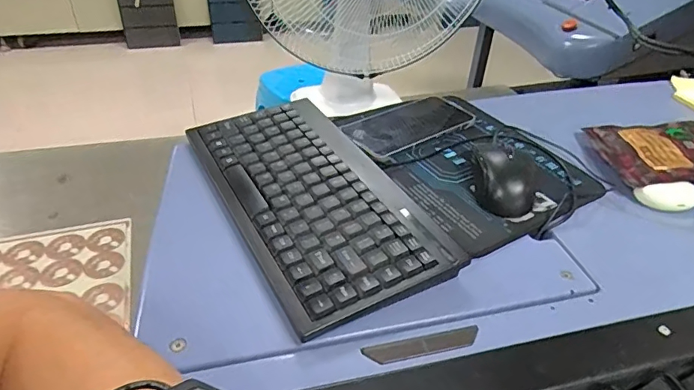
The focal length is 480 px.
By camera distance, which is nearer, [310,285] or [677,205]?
[310,285]

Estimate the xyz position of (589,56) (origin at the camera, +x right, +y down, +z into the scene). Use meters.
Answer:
(0.702, -0.401, 1.381)

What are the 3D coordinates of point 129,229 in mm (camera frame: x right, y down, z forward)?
(-373, 58, 817)

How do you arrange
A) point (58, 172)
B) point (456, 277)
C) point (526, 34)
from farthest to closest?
point (526, 34), point (58, 172), point (456, 277)

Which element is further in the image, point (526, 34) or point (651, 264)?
point (526, 34)

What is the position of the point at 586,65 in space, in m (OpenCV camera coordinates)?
(0.702, -0.379, 1.397)

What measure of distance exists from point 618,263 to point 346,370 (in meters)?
0.26

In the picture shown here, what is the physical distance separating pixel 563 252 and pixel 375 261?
0.18 metres

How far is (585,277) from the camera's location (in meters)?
0.40

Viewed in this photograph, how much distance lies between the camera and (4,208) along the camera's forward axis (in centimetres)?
83.4

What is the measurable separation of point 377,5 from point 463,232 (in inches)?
24.16

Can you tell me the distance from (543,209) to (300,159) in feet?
0.79

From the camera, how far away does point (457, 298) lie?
0.38 metres

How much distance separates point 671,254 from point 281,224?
0.35 metres

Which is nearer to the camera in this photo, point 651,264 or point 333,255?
point 333,255

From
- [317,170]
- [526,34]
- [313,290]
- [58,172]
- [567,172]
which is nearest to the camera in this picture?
[313,290]

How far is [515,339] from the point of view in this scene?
0.34 meters

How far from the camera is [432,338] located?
0.34 meters

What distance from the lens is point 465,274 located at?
1.284 feet

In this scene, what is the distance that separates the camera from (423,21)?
0.92 meters

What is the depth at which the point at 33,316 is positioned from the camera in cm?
25.5

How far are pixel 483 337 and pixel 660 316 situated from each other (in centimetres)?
14.4

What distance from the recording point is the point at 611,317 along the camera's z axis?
366 mm
